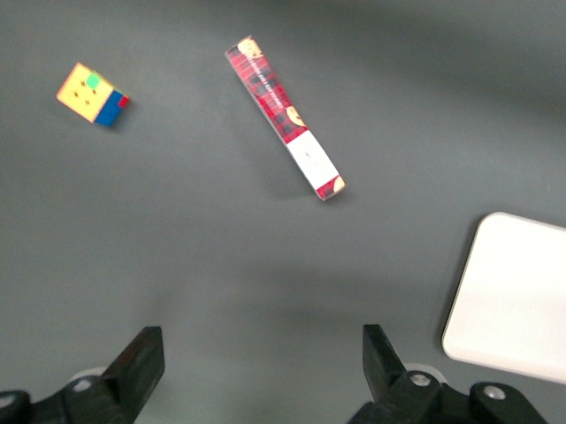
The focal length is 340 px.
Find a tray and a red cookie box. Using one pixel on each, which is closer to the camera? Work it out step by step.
Tray: pixel (512, 296), depth ≈ 58.8 cm
Red cookie box: pixel (286, 119), depth ≈ 47.3 cm
Depths: 47.3 < 58.8
Closer: red cookie box
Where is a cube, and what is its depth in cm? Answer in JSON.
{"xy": [91, 93], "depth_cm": 49.1}
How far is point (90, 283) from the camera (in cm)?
55.6
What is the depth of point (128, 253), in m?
0.551
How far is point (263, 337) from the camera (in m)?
0.584
